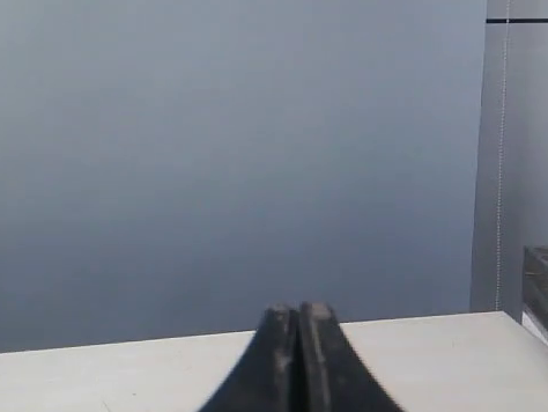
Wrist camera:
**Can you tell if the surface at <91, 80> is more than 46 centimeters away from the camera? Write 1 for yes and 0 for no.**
1

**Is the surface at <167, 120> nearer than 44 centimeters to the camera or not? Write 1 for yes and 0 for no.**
0

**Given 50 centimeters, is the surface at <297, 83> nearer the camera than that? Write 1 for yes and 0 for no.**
0

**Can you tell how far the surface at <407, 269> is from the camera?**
105.5 centimeters

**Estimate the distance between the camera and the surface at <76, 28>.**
93.1 centimeters

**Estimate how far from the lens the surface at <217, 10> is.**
94.4 centimeters

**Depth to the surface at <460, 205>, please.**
103.2 centimeters

